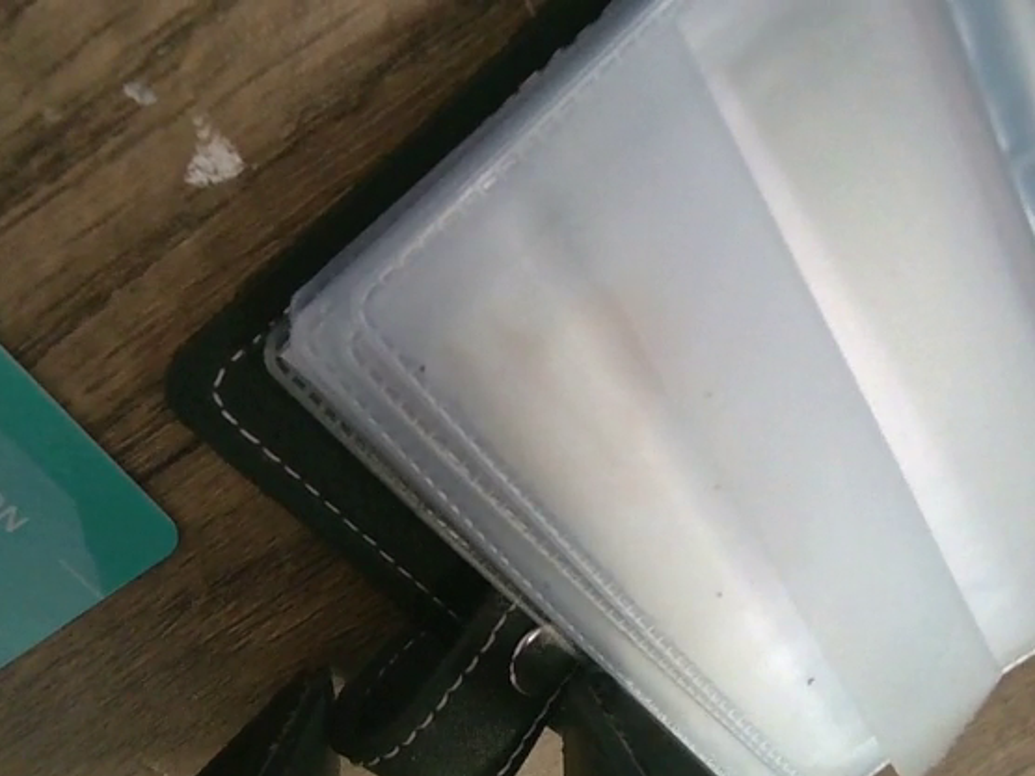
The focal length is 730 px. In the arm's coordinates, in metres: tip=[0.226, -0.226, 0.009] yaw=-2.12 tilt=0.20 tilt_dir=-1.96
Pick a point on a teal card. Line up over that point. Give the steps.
Teal card: pixel (23, 521)
Where the gripper would land: (451, 718)
Offset right in the image ~ -0.046 m
Offset up in the image ~ 0.033 m
Image right, in the arm's axes = (cos(yaw), sin(yaw)) = (cos(-2.12), sin(-2.12)) = (-0.522, -0.853)
Image up, in the arm's axes = (-sin(yaw), cos(yaw)) = (0.853, -0.522)
Move = offset right * image right + offset up * image up = -0.046 * (-0.522, -0.853) + 0.033 * (0.853, -0.522) = (0.052, 0.022) m
Goal = tip + move = (0.226, -0.226) + (0.052, 0.022) = (0.278, -0.204) m
Distance to move = sqrt(0.052**2 + 0.022**2) = 0.056 m
Lined up before moving (within 0.02 m)? 0.056 >= 0.02, so no
